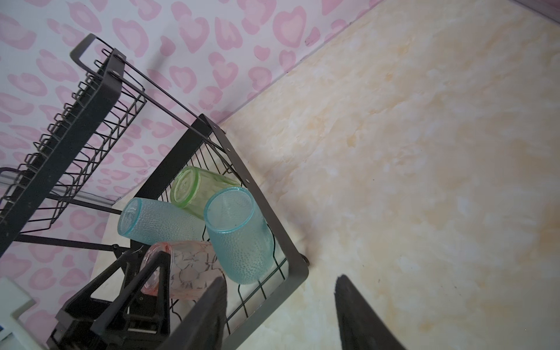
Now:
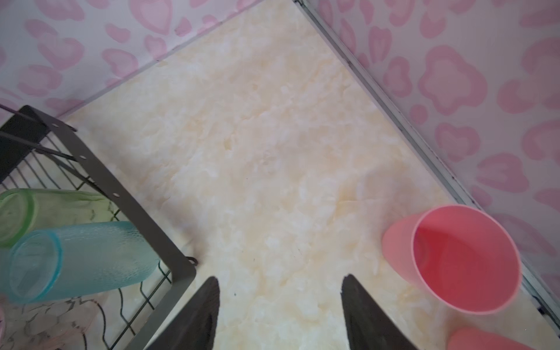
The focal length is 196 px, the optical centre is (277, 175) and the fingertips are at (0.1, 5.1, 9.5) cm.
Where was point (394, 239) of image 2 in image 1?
out of view
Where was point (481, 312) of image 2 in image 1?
out of view
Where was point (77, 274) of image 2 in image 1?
[230, 241]
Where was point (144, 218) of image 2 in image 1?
[266, 206]
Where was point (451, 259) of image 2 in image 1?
out of view
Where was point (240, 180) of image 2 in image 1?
[365, 180]
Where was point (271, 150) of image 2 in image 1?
[410, 146]
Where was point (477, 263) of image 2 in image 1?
out of view
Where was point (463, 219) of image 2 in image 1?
out of view
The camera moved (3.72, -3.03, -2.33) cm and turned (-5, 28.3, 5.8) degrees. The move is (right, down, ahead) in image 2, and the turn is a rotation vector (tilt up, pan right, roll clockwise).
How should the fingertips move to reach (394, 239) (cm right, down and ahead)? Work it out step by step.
Same point in image 1: out of view, so can't triangulate
Depth by eye ≈ 21.1 cm
Right of the camera ≈ 12.6 cm
Down from the camera ≈ 6.4 cm
From the fingertips = (right, down, depth) - fingertips = (12.6, 6.4, 21.1) - (0.1, 5.1, 9.5) = (12.5, 1.3, 11.6) cm
Between the fingers? no
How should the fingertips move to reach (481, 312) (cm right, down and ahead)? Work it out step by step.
Same point in image 1: out of view, so can't triangulate
Depth by eye ≈ 15.0 cm
Right of the camera ≈ 15.7 cm
Down from the camera ≈ 9.8 cm
From the fingertips = (right, down, depth) - fingertips = (15.7, 9.8, 15.0) - (0.1, 5.1, 9.5) = (15.6, 4.7, 5.5) cm
Between the fingers? no
